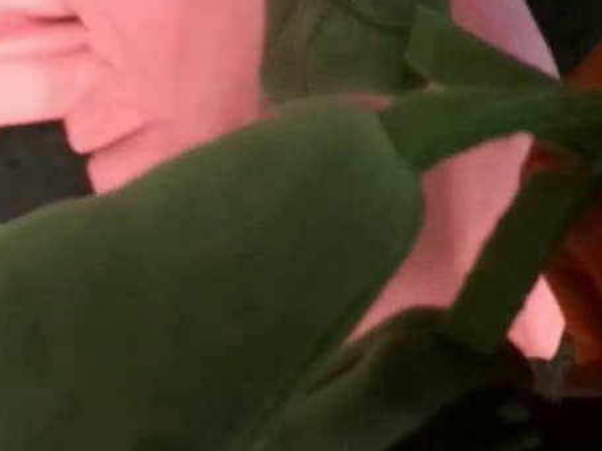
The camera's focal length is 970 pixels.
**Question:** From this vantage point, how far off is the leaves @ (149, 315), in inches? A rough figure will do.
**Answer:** approx. 5 in

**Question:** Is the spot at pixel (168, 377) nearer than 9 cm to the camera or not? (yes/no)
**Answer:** no

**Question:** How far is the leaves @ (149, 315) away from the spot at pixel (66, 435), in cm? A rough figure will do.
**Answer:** approx. 2 cm

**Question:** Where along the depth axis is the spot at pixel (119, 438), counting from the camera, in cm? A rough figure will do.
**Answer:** approx. 13 cm

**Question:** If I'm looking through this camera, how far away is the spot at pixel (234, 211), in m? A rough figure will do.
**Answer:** approx. 0.13 m

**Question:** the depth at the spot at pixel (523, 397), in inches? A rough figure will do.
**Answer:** approx. 5 in

